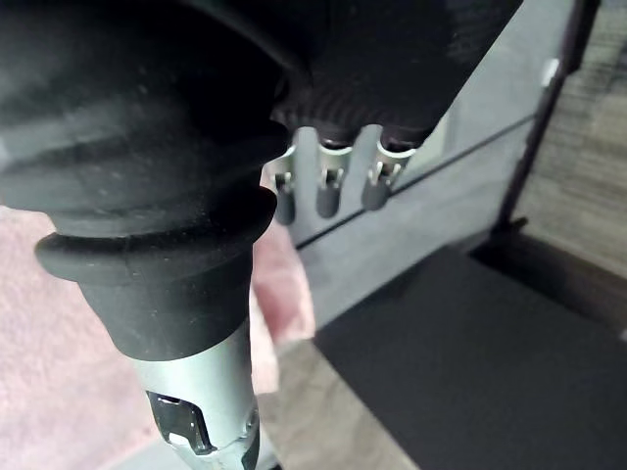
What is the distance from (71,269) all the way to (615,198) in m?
0.829

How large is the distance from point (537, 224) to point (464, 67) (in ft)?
2.780

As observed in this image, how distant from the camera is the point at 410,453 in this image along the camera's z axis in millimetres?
398

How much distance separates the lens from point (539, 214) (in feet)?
2.325

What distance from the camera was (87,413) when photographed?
0.848ft

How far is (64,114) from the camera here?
0.118 feet

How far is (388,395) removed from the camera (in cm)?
45.5

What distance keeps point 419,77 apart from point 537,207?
2.742ft

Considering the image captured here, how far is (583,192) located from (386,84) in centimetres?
78.3

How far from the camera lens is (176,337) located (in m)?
0.059

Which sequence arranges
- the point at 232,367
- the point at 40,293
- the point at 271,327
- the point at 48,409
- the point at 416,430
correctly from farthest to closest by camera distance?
the point at 416,430 > the point at 271,327 > the point at 48,409 > the point at 40,293 > the point at 232,367

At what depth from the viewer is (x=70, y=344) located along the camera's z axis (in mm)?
223

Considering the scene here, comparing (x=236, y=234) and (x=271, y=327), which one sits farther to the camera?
(x=271, y=327)

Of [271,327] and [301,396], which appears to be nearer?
[271,327]

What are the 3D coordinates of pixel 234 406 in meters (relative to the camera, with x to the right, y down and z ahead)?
(-0.017, 0.041, 0.076)

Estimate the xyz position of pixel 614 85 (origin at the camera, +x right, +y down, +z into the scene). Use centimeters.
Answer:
(53.6, -27.5, 48.9)

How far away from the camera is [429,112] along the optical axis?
0.081 metres

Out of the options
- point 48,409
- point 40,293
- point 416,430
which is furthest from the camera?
point 416,430

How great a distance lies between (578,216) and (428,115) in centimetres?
79.0

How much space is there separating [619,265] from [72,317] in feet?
2.997

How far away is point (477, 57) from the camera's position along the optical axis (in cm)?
6.4

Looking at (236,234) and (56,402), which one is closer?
(236,234)

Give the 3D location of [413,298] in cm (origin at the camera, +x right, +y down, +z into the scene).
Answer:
(21.5, 10.1, 57.3)
